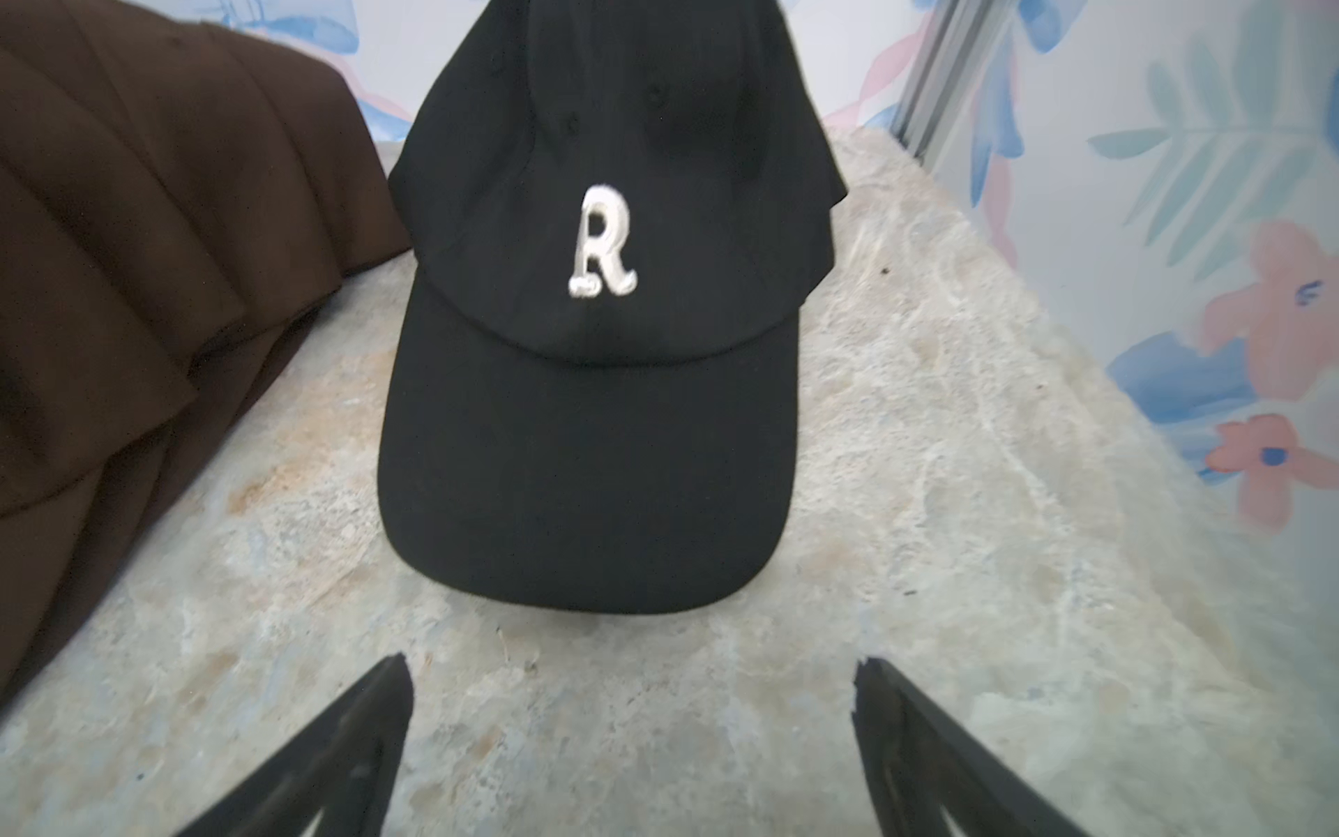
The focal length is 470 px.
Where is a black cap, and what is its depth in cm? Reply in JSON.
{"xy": [616, 181], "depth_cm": 15.5}
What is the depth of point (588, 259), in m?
0.156
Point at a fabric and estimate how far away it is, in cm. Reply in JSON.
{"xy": [197, 199], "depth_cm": 18.2}
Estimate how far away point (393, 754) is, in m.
0.088
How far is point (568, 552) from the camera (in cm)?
15.0
